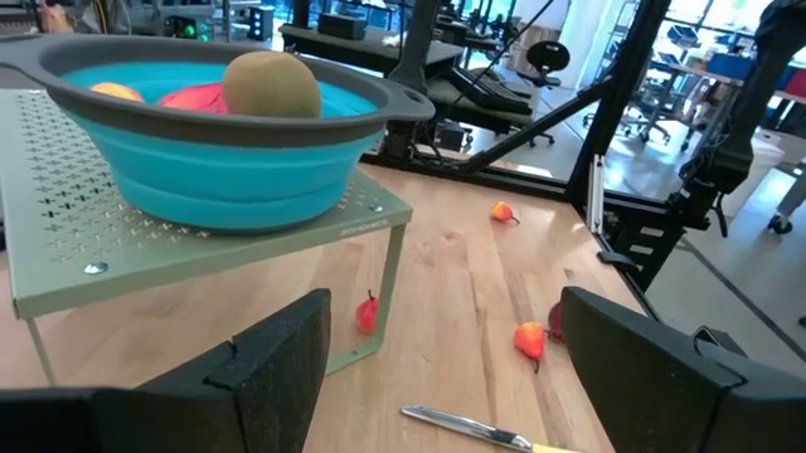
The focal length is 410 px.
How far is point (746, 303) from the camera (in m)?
2.339
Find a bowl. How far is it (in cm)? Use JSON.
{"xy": [242, 174], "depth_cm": 19.5}
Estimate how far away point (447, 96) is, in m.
1.169
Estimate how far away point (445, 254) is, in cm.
55.4
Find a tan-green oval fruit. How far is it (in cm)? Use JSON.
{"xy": [270, 87], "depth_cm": 21.6}
